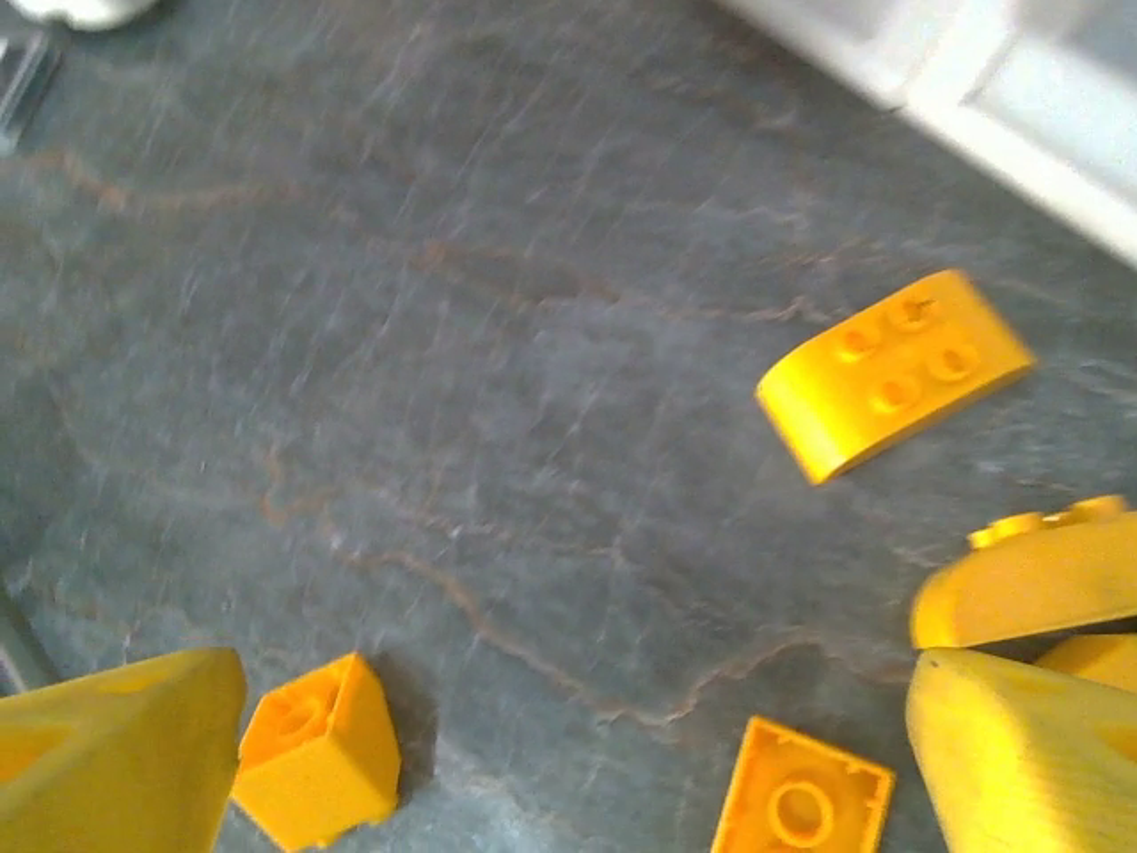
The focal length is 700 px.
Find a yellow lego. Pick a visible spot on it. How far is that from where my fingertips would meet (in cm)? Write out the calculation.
Where the fingertips would meet: pixel (578, 682), depth ≈ 9.3 cm
Yellow lego: pixel (906, 363), depth ≈ 17.2 cm
Ahead = object depth − fingertip depth = 17.2 − 9.3 = 7.9 cm
Right of the fingertips ≈ 8.2 cm
Down from the fingertips ≈ -4.9 cm
Total distance = √(ahead² + right² + down²) = √(7.9² + 8.2² + (-4.9)²) = 12.4 cm
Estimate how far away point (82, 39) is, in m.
0.330
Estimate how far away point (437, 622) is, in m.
0.201
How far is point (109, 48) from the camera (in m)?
0.323
